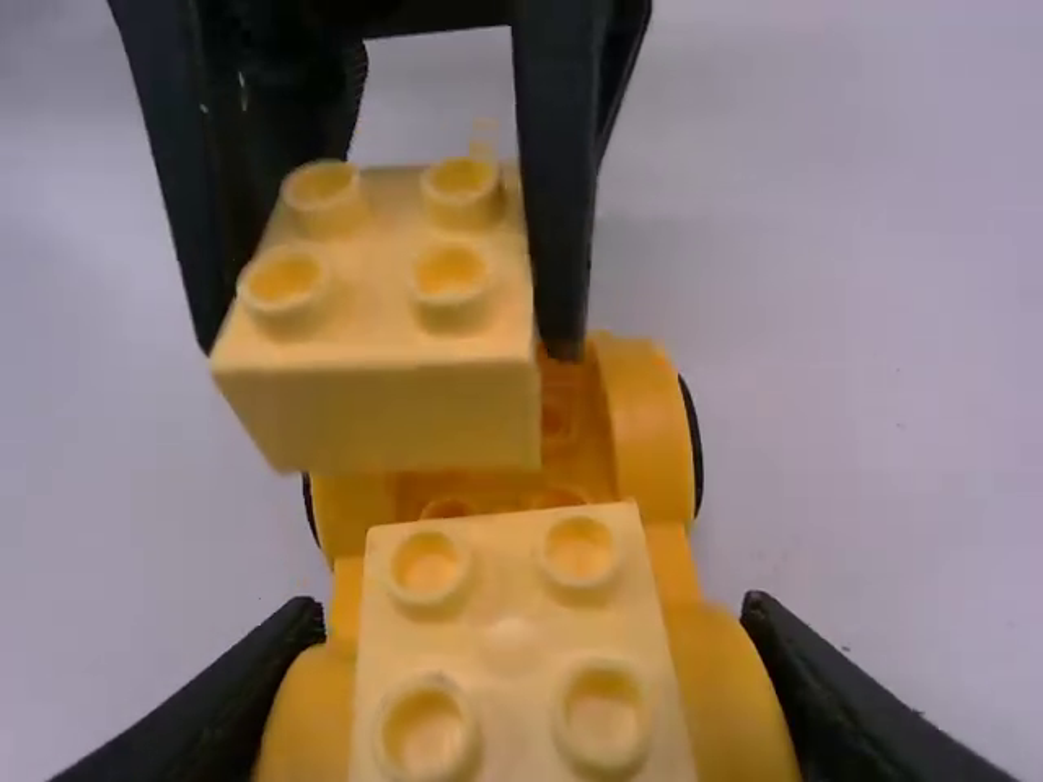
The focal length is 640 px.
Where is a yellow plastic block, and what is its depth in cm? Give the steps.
Position in the image: (515, 652)
Edge pixels: (360, 642), (667, 642)
Size in the image = 667 - 360 = 307 px
Physical size ≈ 3.2 cm
Distance from the camera = focal length · physical size / size in the image = 640 · 3.2 / 307 = 6.7 cm
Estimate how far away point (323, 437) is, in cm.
6.8
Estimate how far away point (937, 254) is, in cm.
16.2
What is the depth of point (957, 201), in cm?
17.6
